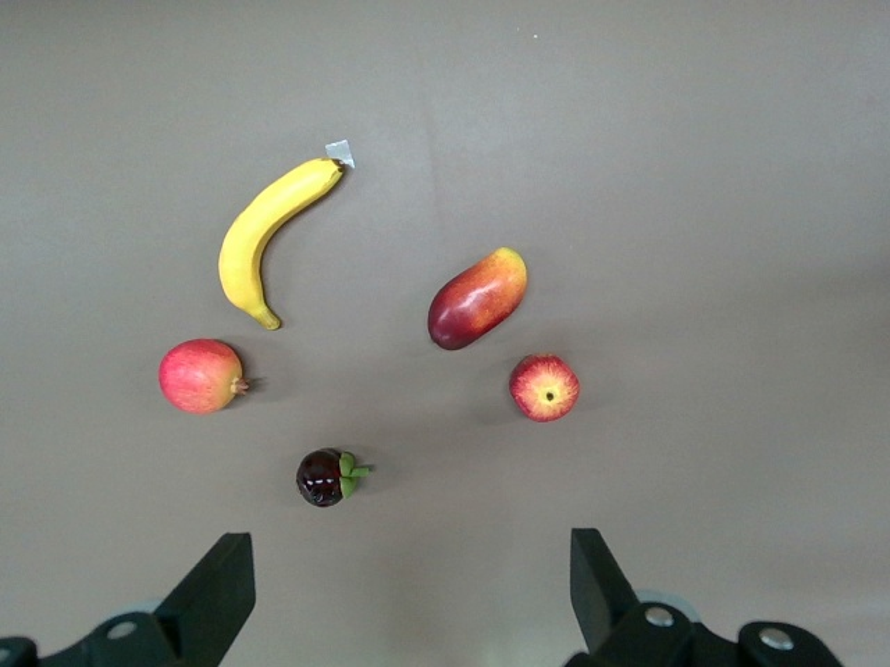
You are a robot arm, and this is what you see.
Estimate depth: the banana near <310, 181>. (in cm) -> Its depth is about 52.4 centimetres.
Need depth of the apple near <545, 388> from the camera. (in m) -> Roughly 0.536 metres.
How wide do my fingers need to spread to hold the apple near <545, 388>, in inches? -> Just about 2.7 inches.
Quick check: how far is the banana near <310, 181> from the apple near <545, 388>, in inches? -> Around 12.1 inches, point to point.
